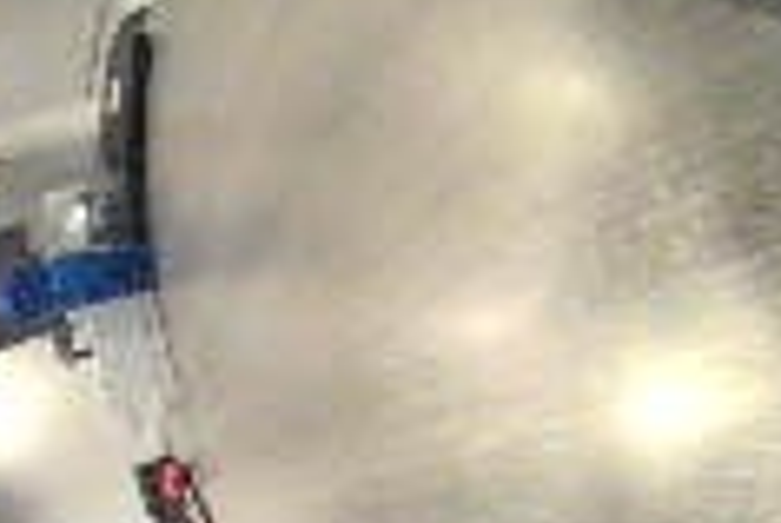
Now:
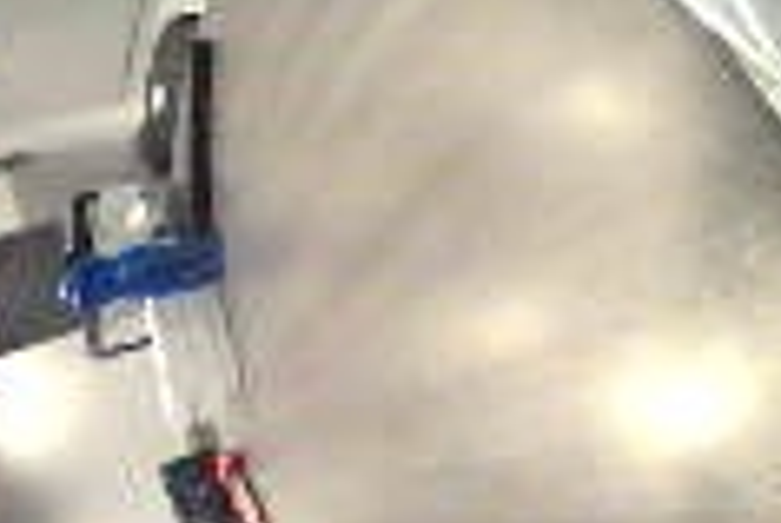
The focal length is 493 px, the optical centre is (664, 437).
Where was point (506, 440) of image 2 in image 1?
[377, 482]
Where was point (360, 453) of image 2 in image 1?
[268, 479]
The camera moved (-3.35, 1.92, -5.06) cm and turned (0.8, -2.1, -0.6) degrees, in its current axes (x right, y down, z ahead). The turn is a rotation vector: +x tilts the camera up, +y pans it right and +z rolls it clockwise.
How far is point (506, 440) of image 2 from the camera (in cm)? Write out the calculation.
Same point in image 1: (377, 482)
Lens distortion: too large to triangulate
Depth ~ 24.4 cm
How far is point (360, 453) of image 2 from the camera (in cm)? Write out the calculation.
Same point in image 1: (268, 479)
Lens distortion: too large to triangulate
Depth ~ 36.0 cm
